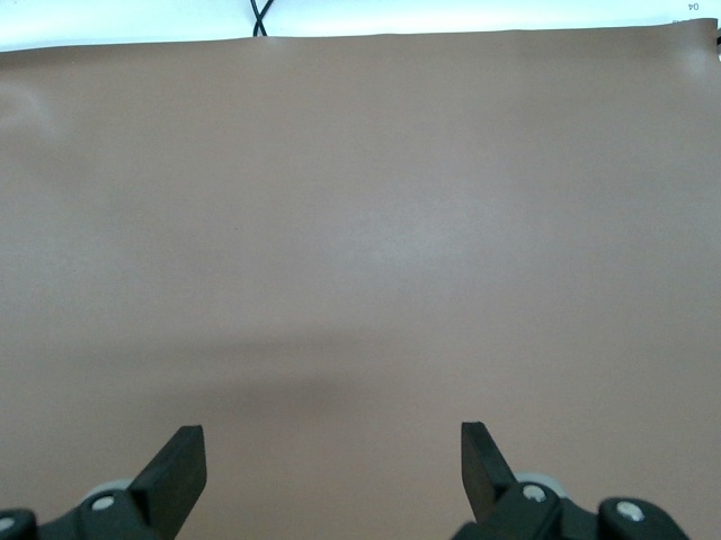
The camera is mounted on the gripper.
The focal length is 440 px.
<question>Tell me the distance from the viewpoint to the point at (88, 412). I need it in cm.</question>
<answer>63.7 centimeters</answer>
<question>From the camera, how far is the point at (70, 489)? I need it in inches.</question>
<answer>25.0 inches</answer>
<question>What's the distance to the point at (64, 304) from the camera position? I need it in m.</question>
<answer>0.639 meters</answer>
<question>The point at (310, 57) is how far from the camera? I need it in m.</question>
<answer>0.650 meters</answer>
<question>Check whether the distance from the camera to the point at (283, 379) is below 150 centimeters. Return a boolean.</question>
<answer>true</answer>
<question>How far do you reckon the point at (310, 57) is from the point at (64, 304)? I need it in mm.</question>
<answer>518 millimeters</answer>
